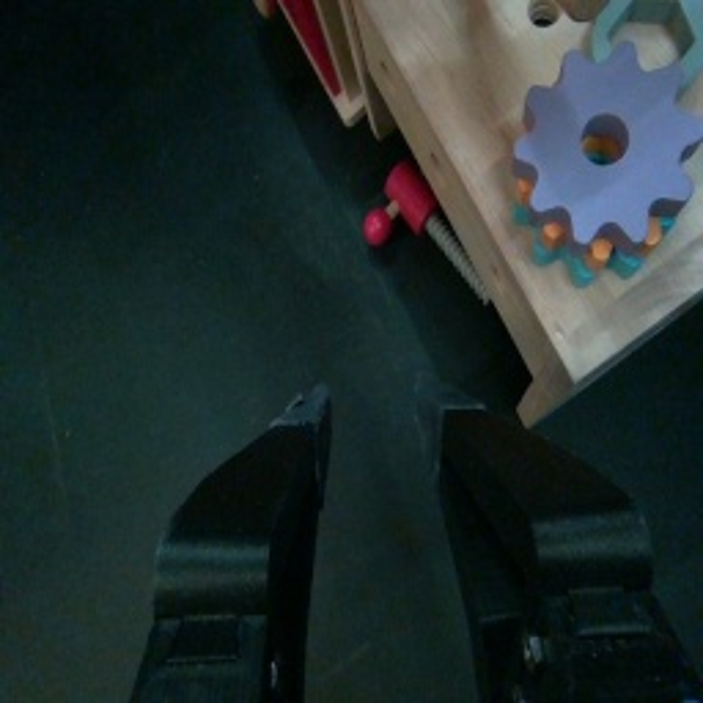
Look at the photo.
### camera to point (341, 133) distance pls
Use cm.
34.3 cm

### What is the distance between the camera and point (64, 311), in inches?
15.3 in

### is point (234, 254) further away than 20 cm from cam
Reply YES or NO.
YES

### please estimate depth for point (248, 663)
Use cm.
6.7 cm

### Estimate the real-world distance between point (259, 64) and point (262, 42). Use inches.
0.7 in

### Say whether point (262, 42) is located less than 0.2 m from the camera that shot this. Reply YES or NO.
NO

